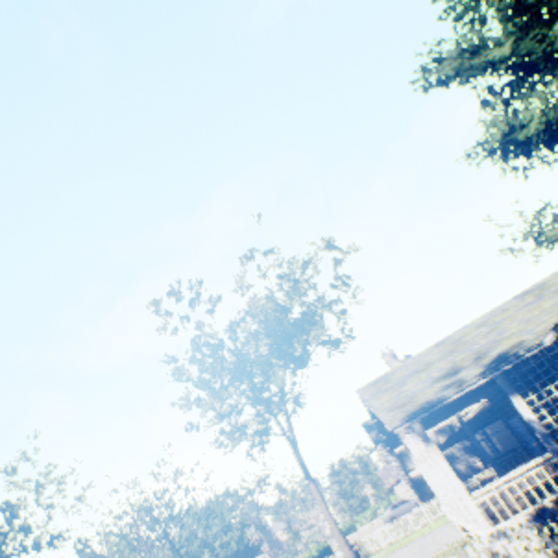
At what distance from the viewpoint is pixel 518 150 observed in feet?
178

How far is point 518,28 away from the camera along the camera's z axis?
49.8m

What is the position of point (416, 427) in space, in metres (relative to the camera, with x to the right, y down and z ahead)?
(3.68, 4.23, 16.69)

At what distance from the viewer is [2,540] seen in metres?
40.7

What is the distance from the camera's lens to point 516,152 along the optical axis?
5436cm

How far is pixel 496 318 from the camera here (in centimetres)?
2103

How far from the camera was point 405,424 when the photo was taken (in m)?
16.3

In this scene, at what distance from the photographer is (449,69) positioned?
53.1 meters

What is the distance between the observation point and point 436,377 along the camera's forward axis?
18.4 metres

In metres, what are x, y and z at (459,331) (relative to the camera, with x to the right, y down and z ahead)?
(6.18, 2.07, 22.11)

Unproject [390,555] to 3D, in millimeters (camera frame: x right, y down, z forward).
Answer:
(6193, 15835, 33039)

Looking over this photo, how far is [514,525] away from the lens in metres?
13.8
